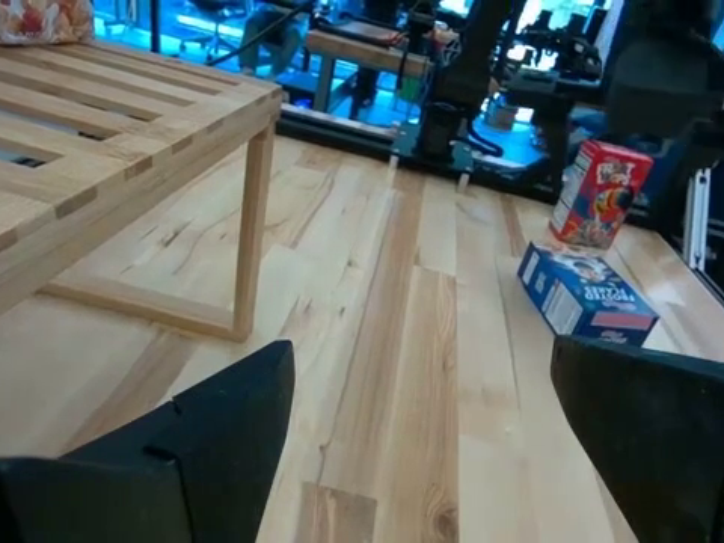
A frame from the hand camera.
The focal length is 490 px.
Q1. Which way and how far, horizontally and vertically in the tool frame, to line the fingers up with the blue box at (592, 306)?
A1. Shift 16.4 centimeters to the right and 10.4 centimeters down.

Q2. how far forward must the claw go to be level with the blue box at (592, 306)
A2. The blue box is 26.9 centimeters ahead.

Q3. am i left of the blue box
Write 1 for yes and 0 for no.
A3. 1

